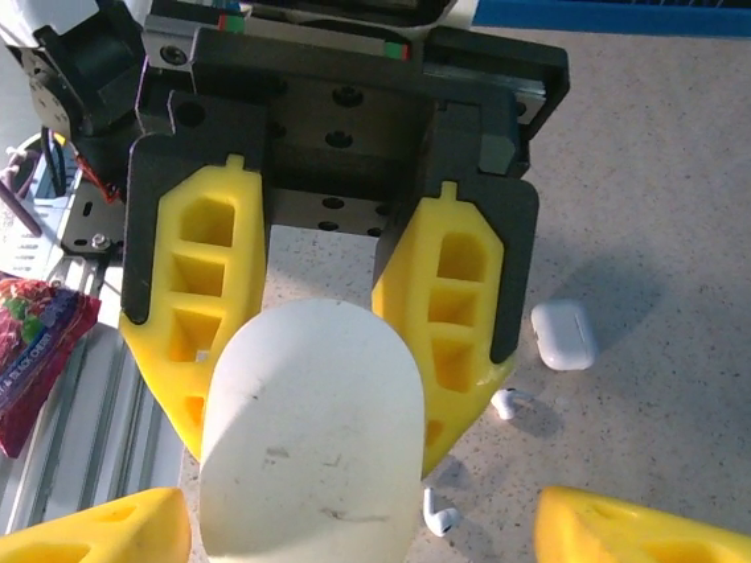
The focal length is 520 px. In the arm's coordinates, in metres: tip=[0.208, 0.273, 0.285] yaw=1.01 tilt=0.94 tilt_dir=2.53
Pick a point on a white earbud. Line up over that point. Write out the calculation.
White earbud: at (447, 518)
Where the gripper would land: (361, 514)
Gap right in the image ≈ 0.077 m
Gap up in the image ≈ 0.030 m
Image right, in the arm's axes = (cos(yaw), sin(yaw)) = (cos(1.01), sin(1.01)) = (0.532, 0.847)
Image up, in the arm's axes = (-sin(yaw), cos(yaw)) = (-0.847, 0.532)
Move = gap right × image right + gap up × image up = 0.077 × (0.532, 0.847) + 0.030 × (-0.847, 0.532) = (0.016, 0.081) m
Target = tip + move = (0.208, 0.273) + (0.016, 0.081) = (0.224, 0.354) m
Distance to move = √(0.016² + 0.081²) = 0.083 m
Lined up already (within 0.02 m)? 0.083 ≥ 0.02, so no
